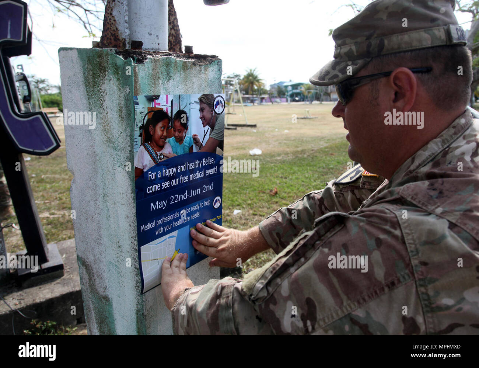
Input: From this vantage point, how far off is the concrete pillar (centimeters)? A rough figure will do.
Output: 92 centimeters.
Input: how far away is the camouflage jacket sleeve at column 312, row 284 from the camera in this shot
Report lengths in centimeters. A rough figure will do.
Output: 69 centimeters.
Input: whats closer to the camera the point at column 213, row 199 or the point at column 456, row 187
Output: The point at column 456, row 187.
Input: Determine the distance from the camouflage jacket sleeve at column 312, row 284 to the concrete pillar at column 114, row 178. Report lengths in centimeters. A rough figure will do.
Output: 47 centimeters.
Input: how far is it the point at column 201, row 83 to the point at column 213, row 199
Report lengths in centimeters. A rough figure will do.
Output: 29 centimeters.
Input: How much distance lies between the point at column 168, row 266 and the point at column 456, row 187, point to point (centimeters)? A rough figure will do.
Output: 62 centimeters.
